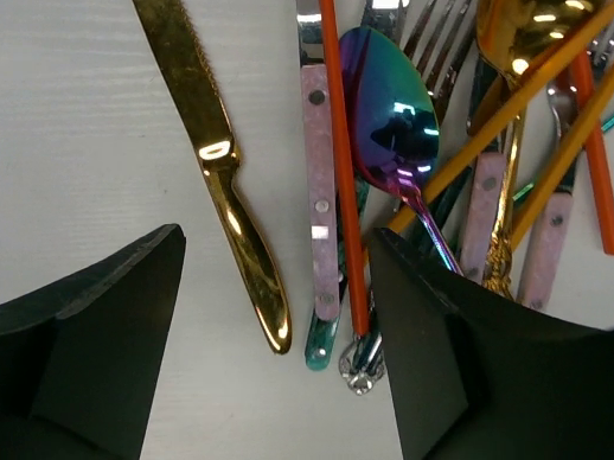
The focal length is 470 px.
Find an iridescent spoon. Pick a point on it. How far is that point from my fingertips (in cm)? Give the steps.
Where the fingertips would meet: at (275, 235), depth ≈ 14.9 cm
Iridescent spoon: at (390, 117), depth ≈ 17.7 cm
Forward = object depth - fingertip depth = 17.7 - 14.9 = 2.8 cm
Right of the fingertips ≈ 4.3 cm
Down from the fingertips ≈ -4.2 cm
Distance = √(forward² + right² + down²) = √(2.8² + 4.3² + (-4.2)²) = 6.6 cm
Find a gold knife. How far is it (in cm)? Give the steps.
Location: (199, 121)
Edges: (184, 123), (223, 107)
Size in pixels = √((223 - 184)² + (123 - 107)²) = 42 px
True size ≈ 1.8 cm
Depth = focal length · true size / size in pixels = 470 · 1.8 / 42 = 20.1 cm
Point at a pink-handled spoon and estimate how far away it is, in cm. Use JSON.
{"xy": [320, 158], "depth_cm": 19.3}
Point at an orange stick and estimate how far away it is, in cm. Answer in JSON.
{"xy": [336, 128], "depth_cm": 18.5}
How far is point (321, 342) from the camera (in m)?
0.230
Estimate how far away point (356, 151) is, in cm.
18.9
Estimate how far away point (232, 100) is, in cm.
19.3
